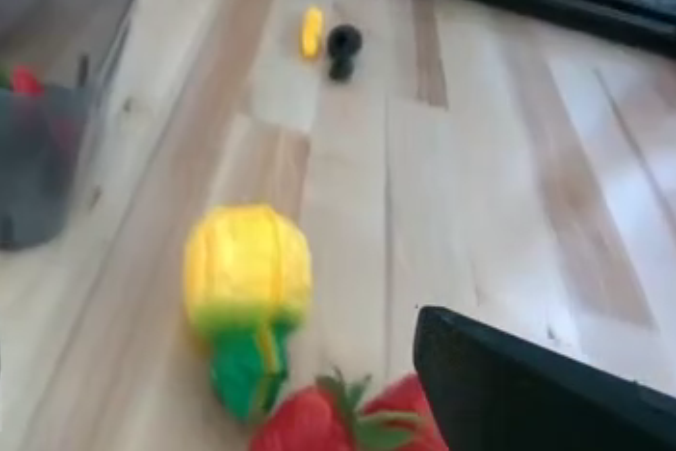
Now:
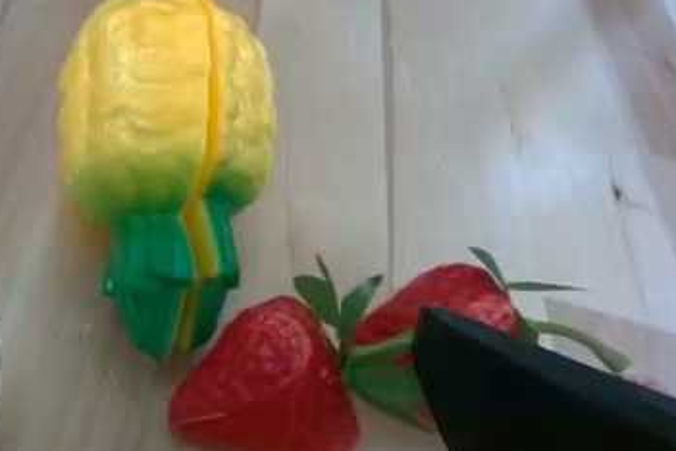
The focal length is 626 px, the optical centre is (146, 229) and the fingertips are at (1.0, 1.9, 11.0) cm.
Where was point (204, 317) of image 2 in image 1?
[269, 396]
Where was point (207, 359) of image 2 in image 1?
[270, 421]
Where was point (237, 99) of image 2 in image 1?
[289, 270]
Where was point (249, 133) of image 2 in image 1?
[295, 290]
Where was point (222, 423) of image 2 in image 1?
out of view
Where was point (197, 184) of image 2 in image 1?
[265, 318]
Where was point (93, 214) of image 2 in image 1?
[205, 333]
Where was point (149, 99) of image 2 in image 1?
[239, 270]
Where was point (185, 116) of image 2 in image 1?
[259, 280]
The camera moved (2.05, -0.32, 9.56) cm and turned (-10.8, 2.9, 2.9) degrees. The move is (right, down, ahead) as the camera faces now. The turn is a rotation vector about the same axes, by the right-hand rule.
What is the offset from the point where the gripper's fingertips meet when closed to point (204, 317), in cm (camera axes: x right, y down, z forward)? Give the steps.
Match in image 1: (269, 396)
Lens distortion: small
With the camera's turn undone = (269, 396) rotated by (10.8, -2.9, -2.9) degrees = (238, 268)
Parallax in y = 268 − 317 = -49 px
Pixels from centre = 268 − 229 = 39 px
Depth = (focal length × move down − pixels from centre × move ahead) / parallax = (626 × (-0.32) − 39 × 9.56) / (-49) = (-200.32 − 372.84) / (-49) = -573.16 / (-49) = 11.7 cm
Right of the camera = (x − centre x) × depth / focal length = (204 − 146) × 11.7 / 626 = 1.1 cm
Down from the camera = (y − centre y) × depth / focal length = (317 − 229) × 11.7 / 626 = 1.6 cm
Offset = (right, down, depth) − fingertips = (1.1, 1.6, 11.7) − (1.0, 1.9, 11.0) = (0.1, -0.3, 0.7) cm
Between the fingers? maybe
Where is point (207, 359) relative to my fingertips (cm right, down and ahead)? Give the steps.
Match in image 1: (270, 421)
Lens distortion: small
With the camera's turn undone = (270, 421) rotated by (10.8, -2.9, -2.9) degrees = (240, 291)
Parallax in y = 291 − 359 = -68 px
Pixels from centre = 291 − 229 = 62 px
Depth = (focal length × move down − pixels from centre × move ahead) / parallax = (626 × (-0.32) − 62 × 9.56) / (-68) = (-200.32 − 592.72) / (-68) = -793.04 / (-68) = 11.7 cm
Right of the camera = (x − centre x) × depth / focal length = (207 − 146) × 11.7 / 626 = 1.1 cm
Down from the camera = (y − centre y) × depth / focal length = (359 − 229) × 11.7 / 626 = 2.4 cm
Offset = (right, down, depth) − fingertips = (1.1, 2.4, 11.7) − (1.0, 1.9, 11.0) = (0.1, 0.5, 0.7) cm
Between the fingers? maybe
